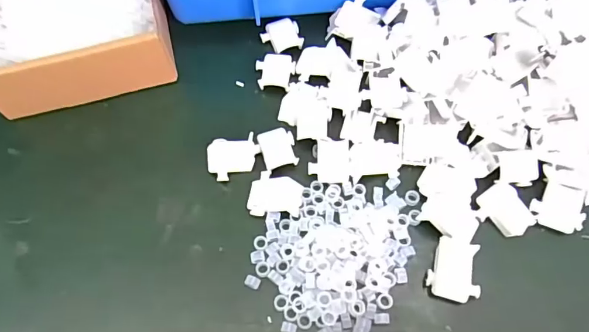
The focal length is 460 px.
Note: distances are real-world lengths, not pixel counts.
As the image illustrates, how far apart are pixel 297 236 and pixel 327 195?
3.4 cm

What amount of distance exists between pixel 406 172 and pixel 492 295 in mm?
88

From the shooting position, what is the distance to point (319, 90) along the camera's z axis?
0.329 m

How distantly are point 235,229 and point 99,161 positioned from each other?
11.1 centimetres

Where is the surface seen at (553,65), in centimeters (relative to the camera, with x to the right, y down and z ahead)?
(16.2, -6.3, 29.3)

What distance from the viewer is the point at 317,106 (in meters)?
0.325

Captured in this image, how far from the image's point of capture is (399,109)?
0.312 m

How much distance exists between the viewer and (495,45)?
307 mm

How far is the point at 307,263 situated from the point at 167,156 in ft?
0.403

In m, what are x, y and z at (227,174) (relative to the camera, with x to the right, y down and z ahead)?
(-0.045, 0.006, 0.311)

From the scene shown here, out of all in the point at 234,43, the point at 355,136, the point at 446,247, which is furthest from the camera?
the point at 234,43

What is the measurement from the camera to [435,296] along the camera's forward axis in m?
0.275

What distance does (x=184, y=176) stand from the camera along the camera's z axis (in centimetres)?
31.3

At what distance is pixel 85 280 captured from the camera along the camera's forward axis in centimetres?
28.7

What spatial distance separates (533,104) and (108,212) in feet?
0.915

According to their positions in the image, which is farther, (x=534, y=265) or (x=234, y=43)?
(x=234, y=43)

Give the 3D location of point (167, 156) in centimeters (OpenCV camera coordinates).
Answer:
(-8.9, -0.6, 32.0)

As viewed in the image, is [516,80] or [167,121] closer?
[516,80]

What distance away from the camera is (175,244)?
0.294m

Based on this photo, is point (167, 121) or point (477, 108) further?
point (167, 121)

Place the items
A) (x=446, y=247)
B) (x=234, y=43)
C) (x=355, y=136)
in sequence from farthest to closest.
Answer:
(x=234, y=43), (x=355, y=136), (x=446, y=247)

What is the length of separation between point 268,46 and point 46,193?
0.629 ft

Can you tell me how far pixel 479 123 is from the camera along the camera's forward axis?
302mm
